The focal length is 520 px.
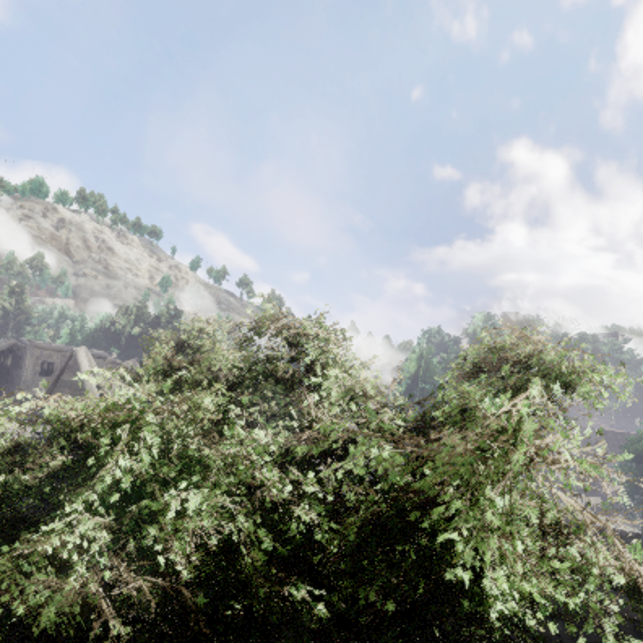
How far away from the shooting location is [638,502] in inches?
1087

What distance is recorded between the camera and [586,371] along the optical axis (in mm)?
4351

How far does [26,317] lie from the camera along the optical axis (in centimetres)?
6823

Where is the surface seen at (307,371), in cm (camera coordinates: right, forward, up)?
(-17, 727, -77)

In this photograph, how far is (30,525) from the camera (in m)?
6.62

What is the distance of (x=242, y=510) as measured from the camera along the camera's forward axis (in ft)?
14.5

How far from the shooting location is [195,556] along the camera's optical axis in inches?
160

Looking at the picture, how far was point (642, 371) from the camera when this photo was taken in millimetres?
67999

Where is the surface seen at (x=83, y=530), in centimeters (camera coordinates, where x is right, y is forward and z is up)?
(-178, 382, -160)

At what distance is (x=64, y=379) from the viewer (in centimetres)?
2341

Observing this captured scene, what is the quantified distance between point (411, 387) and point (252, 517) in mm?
41098

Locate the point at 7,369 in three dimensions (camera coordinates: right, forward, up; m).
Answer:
(-20.26, 34.50, -3.49)

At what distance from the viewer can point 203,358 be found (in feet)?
25.6
